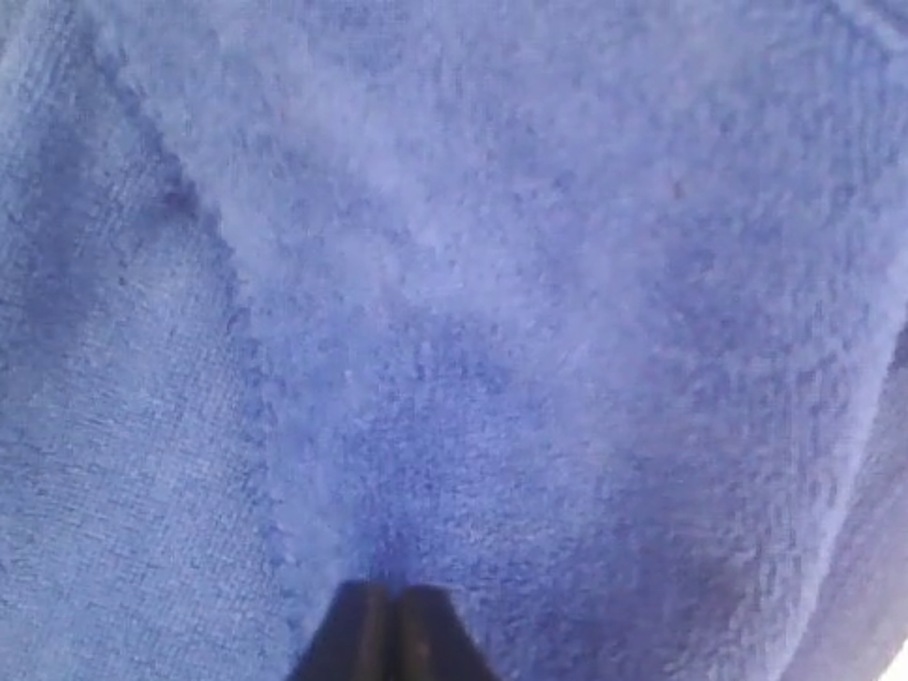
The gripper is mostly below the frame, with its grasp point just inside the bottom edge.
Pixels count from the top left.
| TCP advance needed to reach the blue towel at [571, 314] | 2.2 cm |
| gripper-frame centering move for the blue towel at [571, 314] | right 2.6 cm, up 4.0 cm |
